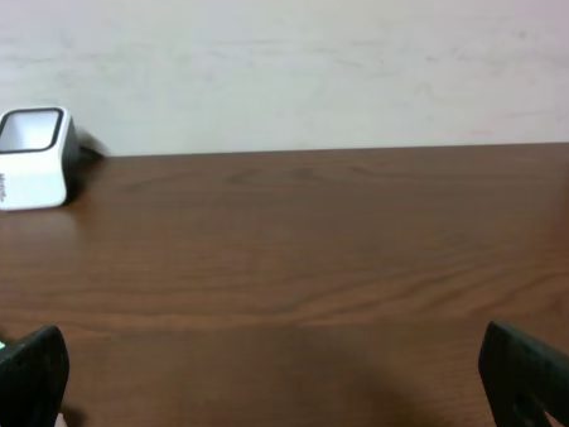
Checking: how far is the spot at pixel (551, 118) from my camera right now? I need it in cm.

About 60.2 centimeters from the camera.

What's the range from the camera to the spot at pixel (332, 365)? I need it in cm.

The depth is 28.4 centimeters.

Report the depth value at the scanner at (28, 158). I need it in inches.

I'd say 17.0 inches.

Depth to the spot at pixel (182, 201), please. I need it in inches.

Roughly 18.7 inches from the viewpoint.

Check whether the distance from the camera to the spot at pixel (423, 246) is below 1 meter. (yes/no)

yes

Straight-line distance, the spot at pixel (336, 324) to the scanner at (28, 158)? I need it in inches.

Somewhere around 14.5 inches.

